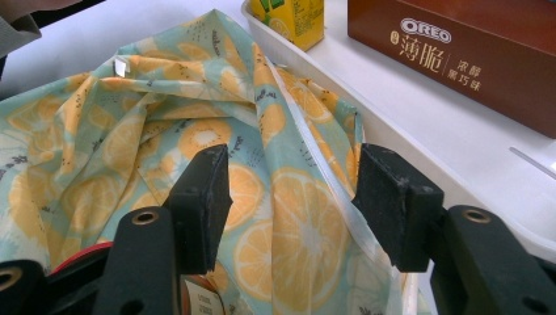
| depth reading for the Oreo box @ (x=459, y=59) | 20.2 centimeters. |
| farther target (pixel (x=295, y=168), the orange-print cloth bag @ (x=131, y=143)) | The orange-print cloth bag @ (x=131, y=143). |
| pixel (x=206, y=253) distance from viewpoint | 7.5 centimeters. |
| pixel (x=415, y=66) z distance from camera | 23.8 centimeters. |
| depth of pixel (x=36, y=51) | 38.3 centimeters. |
